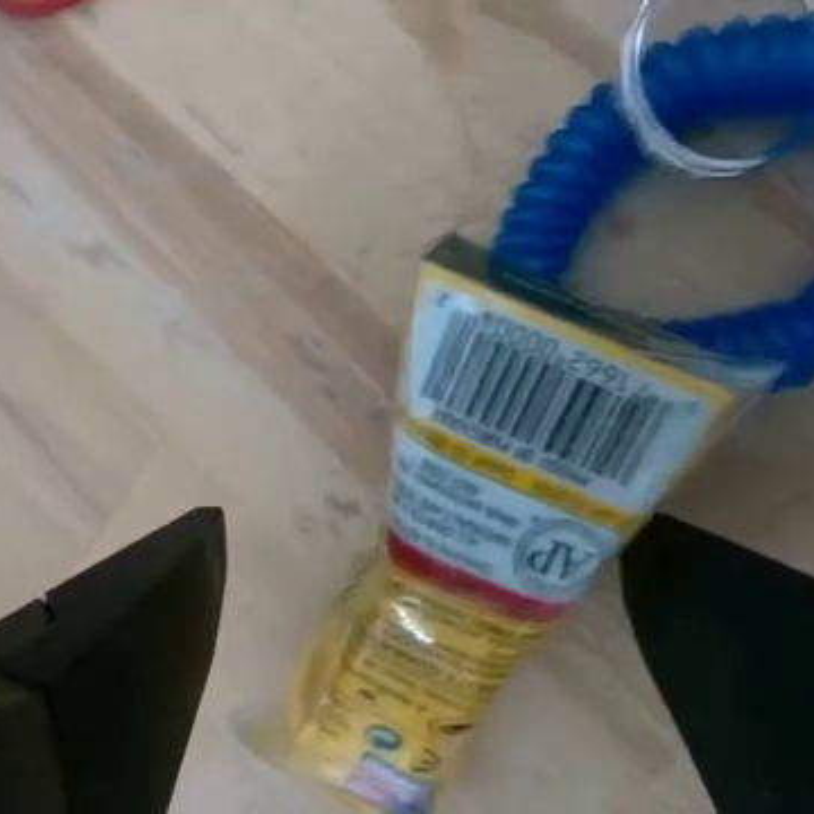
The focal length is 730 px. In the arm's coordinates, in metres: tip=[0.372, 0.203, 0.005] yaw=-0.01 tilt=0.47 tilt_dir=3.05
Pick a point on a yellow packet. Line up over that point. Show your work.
Yellow packet: pixel (496, 509)
Spot straight below the gripper: (423, 535)
Offset right in the image ~ 0.015 m
Offset up in the image ~ 0.016 m
Image right, in the arm's axes = (cos(yaw), sin(yaw)) = (cos(-0.01), sin(-0.01)) = (1.000, -0.010)
Image up, in the arm's axes = (-sin(yaw), cos(yaw)) = (0.010, 1.000)
Move = offset right * image right + offset up * image up = 0.015 * (1.000, -0.010) + 0.016 * (0.010, 1.000) = (0.015, 0.016) m
New position = tip + move = (0.372, 0.203) + (0.015, 0.016) = (0.387, 0.219) m
Length of the move = sqrt(0.015**2 + 0.016**2) = 0.022 m
Lined up to begin with (within 0.02 m)? 0.022 >= 0.02, so no
